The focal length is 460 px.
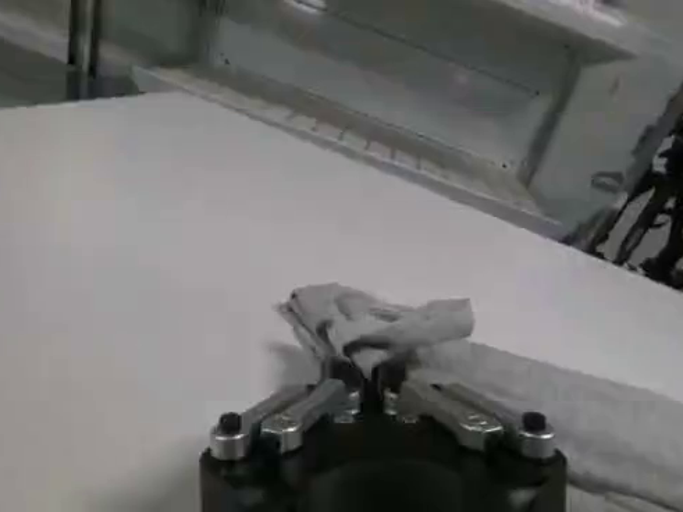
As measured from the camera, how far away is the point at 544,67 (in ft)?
3.79

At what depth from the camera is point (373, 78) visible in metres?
1.21

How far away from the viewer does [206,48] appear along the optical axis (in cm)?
110.9

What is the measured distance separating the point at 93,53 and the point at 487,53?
88.9 cm

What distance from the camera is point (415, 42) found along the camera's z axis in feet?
3.81

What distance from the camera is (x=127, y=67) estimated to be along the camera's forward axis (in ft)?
2.90

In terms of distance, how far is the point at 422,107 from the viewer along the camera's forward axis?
1227 mm

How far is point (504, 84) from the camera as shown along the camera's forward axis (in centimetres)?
118.3

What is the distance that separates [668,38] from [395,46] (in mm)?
588

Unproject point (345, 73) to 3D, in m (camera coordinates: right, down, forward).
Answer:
(0.010, -0.479, 1.207)

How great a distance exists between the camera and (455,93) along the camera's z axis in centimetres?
120.4

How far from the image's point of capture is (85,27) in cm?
77.7

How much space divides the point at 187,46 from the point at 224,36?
0.604 ft

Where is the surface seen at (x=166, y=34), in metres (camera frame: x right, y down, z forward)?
(-0.383, -0.483, 0.998)

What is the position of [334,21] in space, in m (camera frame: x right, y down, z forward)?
(-0.018, -0.590, 1.159)
